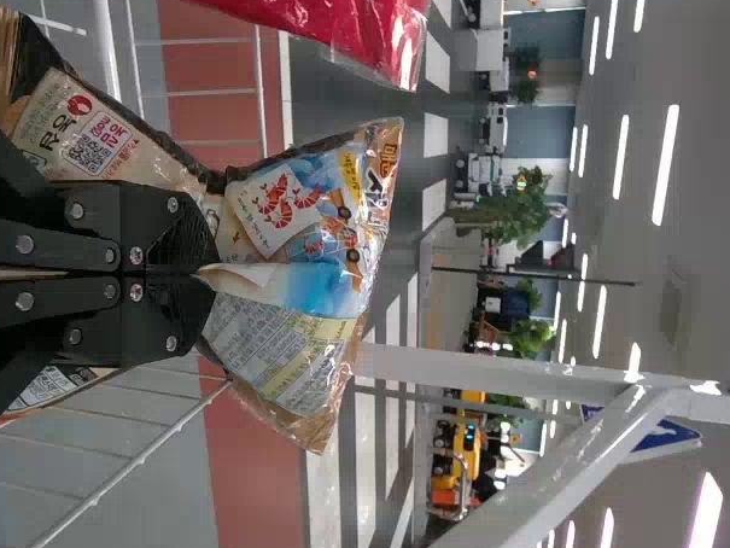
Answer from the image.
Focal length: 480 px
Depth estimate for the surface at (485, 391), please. 24.3 centimeters.
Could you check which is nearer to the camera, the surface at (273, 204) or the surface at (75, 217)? The surface at (75, 217).
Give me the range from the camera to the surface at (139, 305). 13.5 centimeters.
